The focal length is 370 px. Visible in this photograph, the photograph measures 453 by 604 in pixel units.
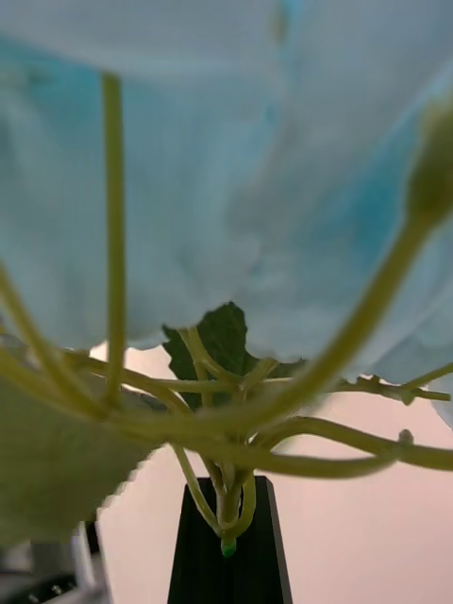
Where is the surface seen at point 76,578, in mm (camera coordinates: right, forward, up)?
(-242, 613, -461)

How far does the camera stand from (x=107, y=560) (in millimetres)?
392

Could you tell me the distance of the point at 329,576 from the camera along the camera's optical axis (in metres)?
0.270

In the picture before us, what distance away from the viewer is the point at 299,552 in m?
0.287

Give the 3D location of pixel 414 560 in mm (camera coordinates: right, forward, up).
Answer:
(129, 245, -172)

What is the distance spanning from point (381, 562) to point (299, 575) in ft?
0.212

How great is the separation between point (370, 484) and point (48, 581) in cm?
58.1

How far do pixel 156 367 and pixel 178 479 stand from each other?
0.422 ft

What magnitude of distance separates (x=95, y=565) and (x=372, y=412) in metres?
0.607

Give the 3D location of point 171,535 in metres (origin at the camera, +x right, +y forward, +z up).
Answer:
(-0.049, 0.357, -0.226)

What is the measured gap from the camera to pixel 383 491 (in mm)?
268

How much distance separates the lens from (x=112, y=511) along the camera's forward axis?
410mm

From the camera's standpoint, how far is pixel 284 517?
0.302 metres

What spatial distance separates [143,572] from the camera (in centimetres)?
36.1

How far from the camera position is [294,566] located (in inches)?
11.21

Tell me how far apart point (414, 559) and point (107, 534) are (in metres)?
0.311

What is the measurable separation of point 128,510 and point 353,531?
241 millimetres

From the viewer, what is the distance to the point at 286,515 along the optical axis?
11.87 inches
